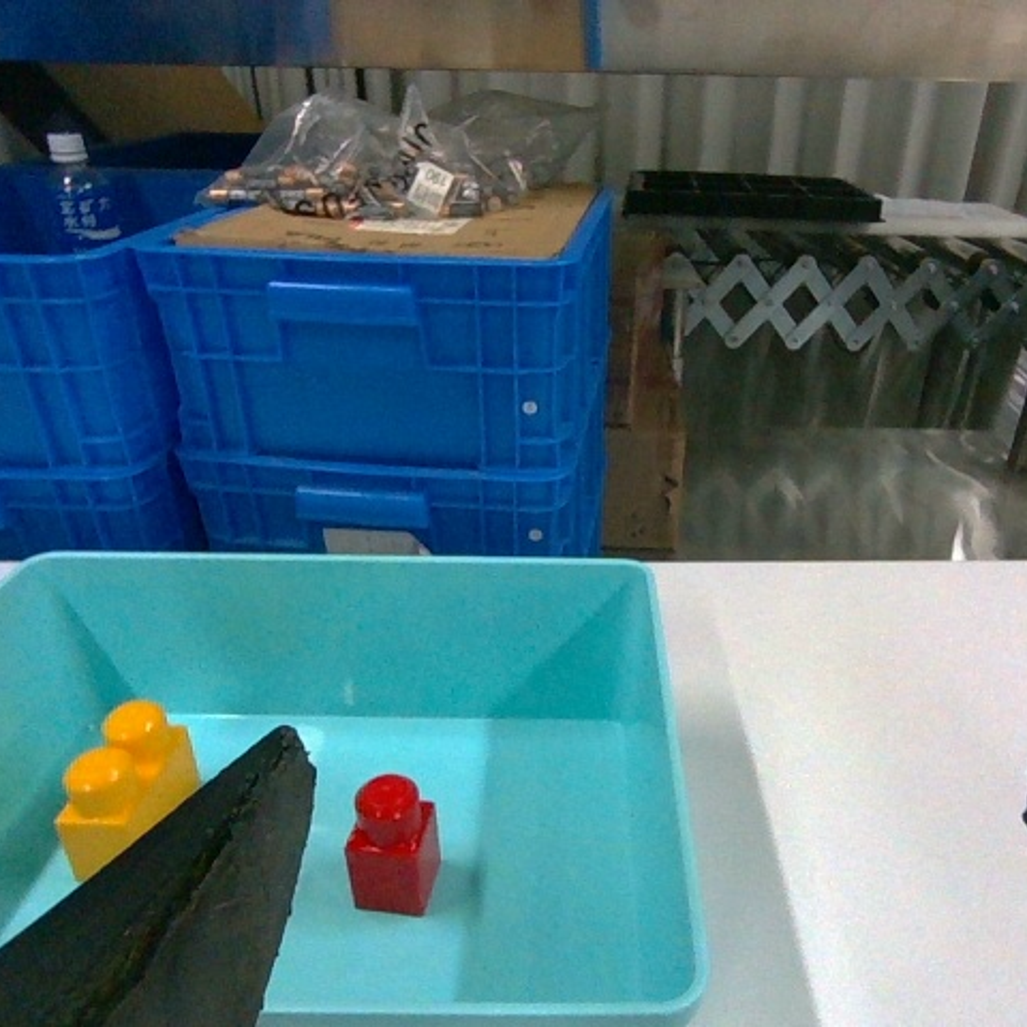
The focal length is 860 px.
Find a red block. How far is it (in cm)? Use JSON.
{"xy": [394, 844], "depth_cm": 35.1}
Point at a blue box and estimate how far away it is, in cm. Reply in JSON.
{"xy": [506, 683], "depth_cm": 46.6}
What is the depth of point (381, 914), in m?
0.37
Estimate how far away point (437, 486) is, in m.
0.66
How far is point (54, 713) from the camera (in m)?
0.43
